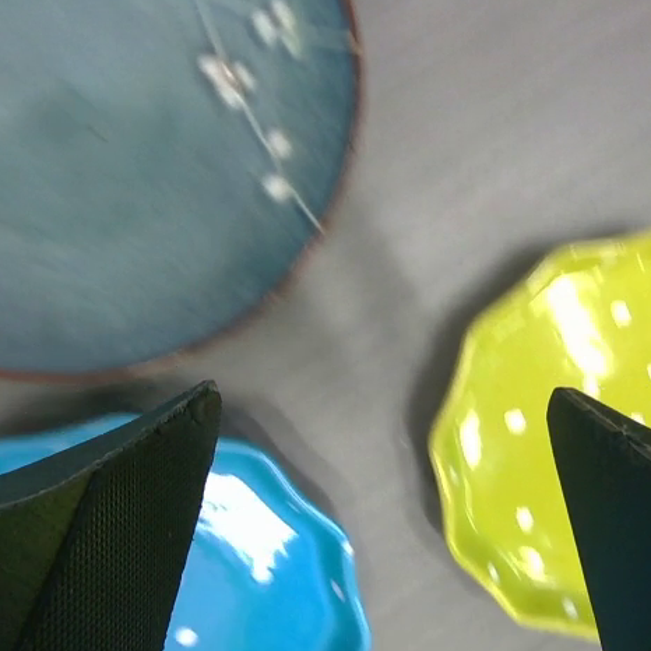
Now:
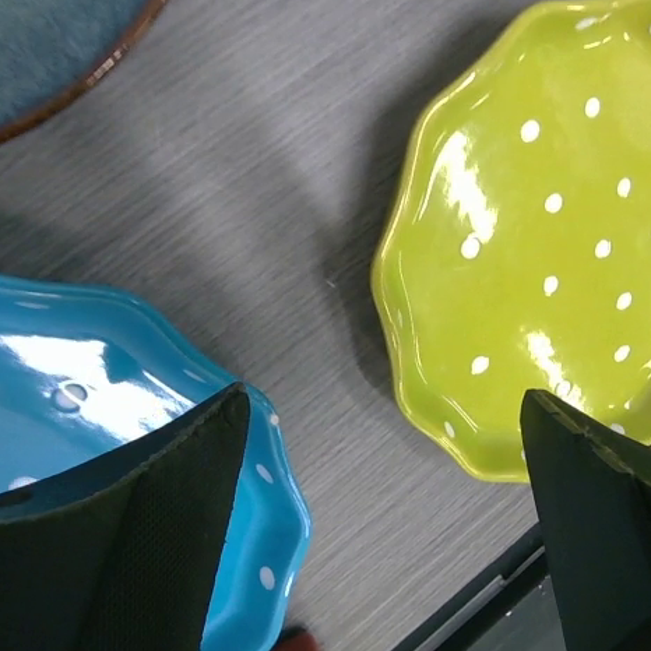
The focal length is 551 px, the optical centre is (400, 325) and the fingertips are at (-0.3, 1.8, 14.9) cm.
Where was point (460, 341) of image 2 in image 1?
[507, 499]
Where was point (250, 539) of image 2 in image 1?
[322, 646]
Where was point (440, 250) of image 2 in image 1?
[489, 423]
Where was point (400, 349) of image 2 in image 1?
[451, 499]
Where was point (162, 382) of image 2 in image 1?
[273, 510]
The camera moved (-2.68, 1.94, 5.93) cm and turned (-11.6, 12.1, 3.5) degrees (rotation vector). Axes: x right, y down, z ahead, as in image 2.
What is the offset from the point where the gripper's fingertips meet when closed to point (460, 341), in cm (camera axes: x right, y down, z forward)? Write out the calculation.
In image 1: (507, 499)
Lens distortion: small
Corrected for the turn = (507, 499) rotated by (11.6, -12.1, -3.5) degrees = (394, 377)
Shift in x = 394 - 460 = -66 px
Pixels from centre = 394 - 400 = -6 px
Depth = (focal length * move right - pixels from centre * move ahead) / shift = (551 * (-2.68) - (-6) * 5.93) / (-66) = (-1476.68 - (-35.58)) / (-66) = -1441.1 / (-66) = 21.8 cm
Right of the camera = (x - centre x) * depth / focal length = (460 - 400) * 21.8 / 551 = 2.4 cm
Down from the camera = (y - centre y) * depth / focal length = (341 - 325) * 21.8 / 551 = 0.6 cm
Offset = (right, down, depth) - fingertips = (2.4, 0.6, 21.8) - (-0.3, 1.8, 14.9) = (2.7, -1.2, 6.9) cm
Would the fingertips close on that exact spot? no
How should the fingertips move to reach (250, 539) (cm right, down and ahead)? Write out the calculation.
In image 1: (322, 646)
Lens distortion: small
Corrected for the turn = (322, 646) rotated by (11.6, -12.1, -3.5) degrees = (227, 529)
Shift in x = 227 - 250 = -23 px
Pixels from centre = 227 - 400 = -173 px
Depth = (focal length * move right - pixels from centre * move ahead) / shift = (551 * (-2.68) - (-173) * 5.93) / (-23) = (-1476.68 - (-1025.89)) / (-23) = -450.79 / (-23) = 19.6 cm
Right of the camera = (x - centre x) * depth / focal length = (250 - 400) * 19.6 / 551 = -5.3 cm
Down from the camera = (y - centre y) * depth / focal length = (539 - 325) * 19.6 / 551 = 7.6 cm
Offset = (right, down, depth) - fingertips = (-5.3, 7.6, 19.6) - (-0.3, 1.8, 14.9) = (-5.0, 5.8, 4.7) cm
Would the fingertips close on that exact spot? no
